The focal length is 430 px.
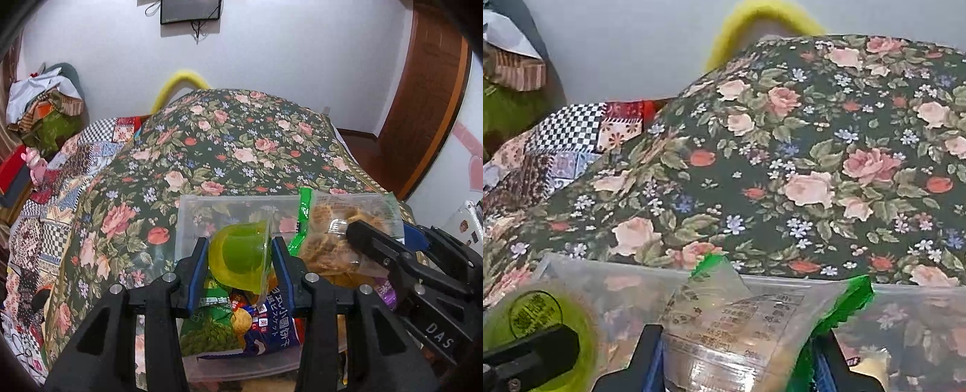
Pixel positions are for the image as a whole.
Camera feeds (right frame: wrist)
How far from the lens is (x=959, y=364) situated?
168 millimetres

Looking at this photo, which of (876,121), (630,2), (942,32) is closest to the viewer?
(876,121)

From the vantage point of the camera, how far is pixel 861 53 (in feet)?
2.005

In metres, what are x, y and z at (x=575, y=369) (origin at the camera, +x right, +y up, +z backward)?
(-0.056, -0.064, -0.147)

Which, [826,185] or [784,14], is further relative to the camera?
[784,14]

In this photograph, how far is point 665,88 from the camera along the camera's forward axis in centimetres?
163.8

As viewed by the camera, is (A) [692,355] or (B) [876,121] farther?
(B) [876,121]

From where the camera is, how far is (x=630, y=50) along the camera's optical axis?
1565mm

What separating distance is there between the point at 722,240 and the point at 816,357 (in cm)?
29.5

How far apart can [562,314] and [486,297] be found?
0.238 metres

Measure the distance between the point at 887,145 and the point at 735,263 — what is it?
0.760ft

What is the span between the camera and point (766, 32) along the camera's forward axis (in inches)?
55.20

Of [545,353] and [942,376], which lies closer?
[545,353]

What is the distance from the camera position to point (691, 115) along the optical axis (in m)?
0.547

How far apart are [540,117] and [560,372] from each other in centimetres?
167.6

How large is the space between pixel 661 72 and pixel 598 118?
0.664m

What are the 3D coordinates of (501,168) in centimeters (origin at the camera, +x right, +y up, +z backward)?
(-60.7, 8.5, -107.7)

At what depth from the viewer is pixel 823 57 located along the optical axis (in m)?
0.608

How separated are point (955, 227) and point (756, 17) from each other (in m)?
1.209

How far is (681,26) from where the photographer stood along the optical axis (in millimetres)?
1471

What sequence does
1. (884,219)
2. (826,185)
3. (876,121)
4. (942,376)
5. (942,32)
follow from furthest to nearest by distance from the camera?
(942,32), (876,121), (826,185), (884,219), (942,376)

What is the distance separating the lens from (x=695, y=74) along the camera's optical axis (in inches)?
62.04

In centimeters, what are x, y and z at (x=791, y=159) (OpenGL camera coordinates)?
(7.3, 4.1, -47.5)
